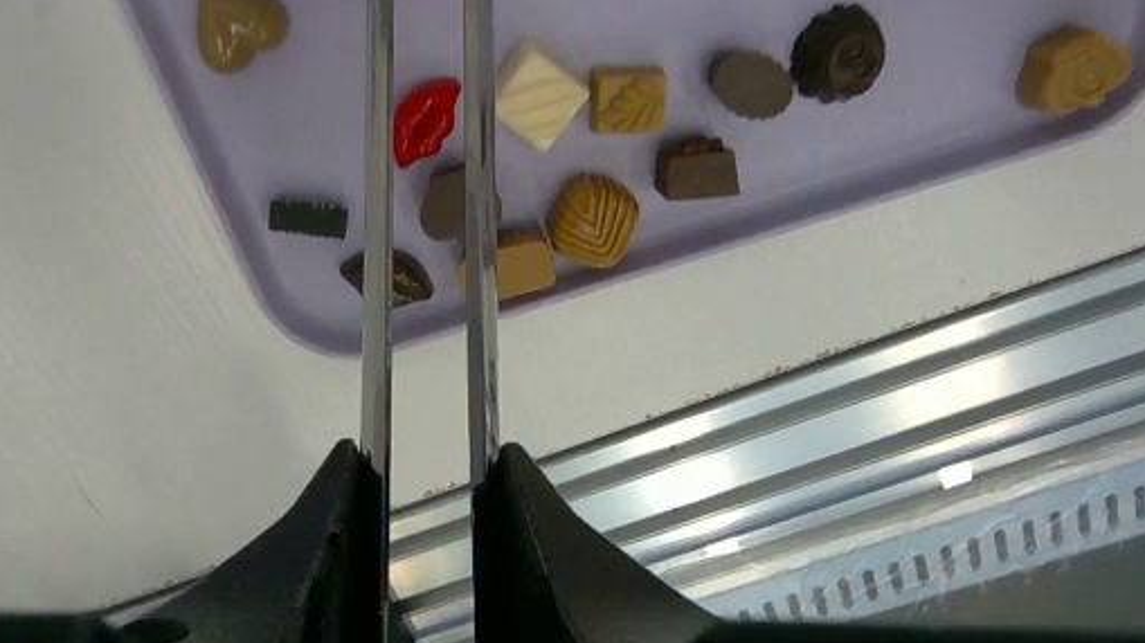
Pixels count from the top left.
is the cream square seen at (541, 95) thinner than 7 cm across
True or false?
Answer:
true
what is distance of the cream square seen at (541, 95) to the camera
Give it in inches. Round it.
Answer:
roughly 11 in
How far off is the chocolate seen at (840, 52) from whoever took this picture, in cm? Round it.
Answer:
roughly 27 cm
